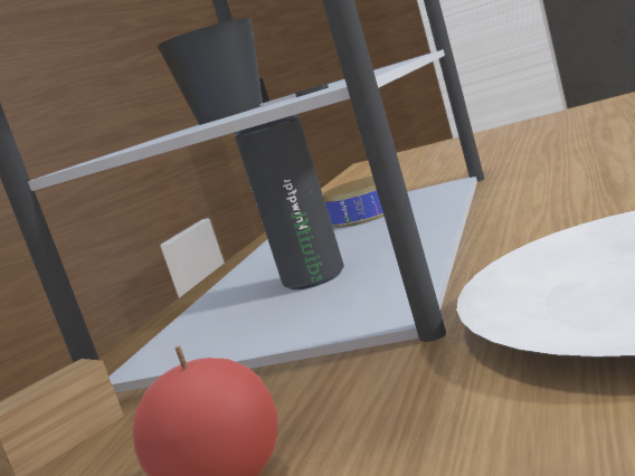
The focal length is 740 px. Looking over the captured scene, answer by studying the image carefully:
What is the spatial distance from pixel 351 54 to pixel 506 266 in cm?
17.2

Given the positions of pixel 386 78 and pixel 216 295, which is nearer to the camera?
pixel 386 78

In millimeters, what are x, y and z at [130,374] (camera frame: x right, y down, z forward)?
(-128, 94, 513)

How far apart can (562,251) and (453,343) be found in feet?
0.371

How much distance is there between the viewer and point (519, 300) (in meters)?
0.423

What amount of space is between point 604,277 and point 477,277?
73mm

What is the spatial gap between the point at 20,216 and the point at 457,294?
0.286 metres

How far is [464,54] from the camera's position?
1.855 meters

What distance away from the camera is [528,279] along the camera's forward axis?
17.65 inches

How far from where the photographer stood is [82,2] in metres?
2.636

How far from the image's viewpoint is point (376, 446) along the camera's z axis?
32.9 cm

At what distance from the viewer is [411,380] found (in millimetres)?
384

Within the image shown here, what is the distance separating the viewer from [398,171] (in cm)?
40.9

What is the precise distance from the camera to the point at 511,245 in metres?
0.562

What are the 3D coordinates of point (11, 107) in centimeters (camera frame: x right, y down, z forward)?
(-100.6, -42.9, 246.9)
